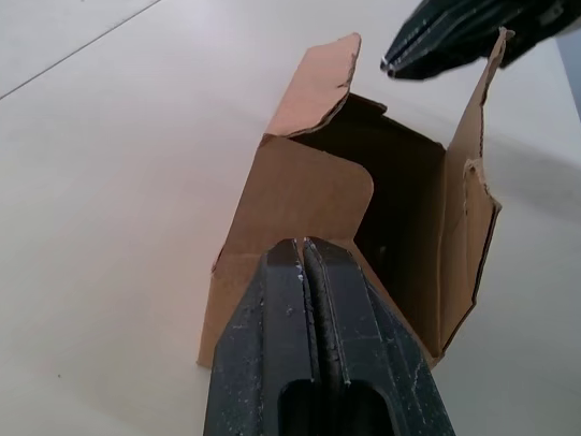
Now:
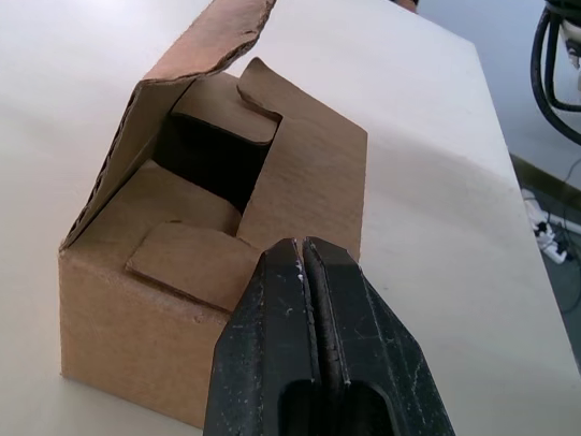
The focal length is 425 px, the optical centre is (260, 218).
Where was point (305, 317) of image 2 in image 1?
on the gripper
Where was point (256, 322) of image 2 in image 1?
on the gripper
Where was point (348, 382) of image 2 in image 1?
on the gripper
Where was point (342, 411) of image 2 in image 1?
on the gripper
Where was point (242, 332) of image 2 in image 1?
on the gripper
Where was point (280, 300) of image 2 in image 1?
on the gripper
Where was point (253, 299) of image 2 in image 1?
on the gripper
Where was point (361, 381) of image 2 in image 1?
on the gripper
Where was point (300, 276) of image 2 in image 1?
on the gripper
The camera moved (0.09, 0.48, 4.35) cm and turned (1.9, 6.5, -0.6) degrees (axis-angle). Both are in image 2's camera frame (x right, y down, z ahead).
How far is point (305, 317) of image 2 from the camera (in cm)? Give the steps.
In image 1: it moves with the camera, so can't triangulate
Depth ~ 6.5 cm
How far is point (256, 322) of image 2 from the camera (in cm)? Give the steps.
In image 1: it moves with the camera, so can't triangulate
Depth ~ 6.7 cm
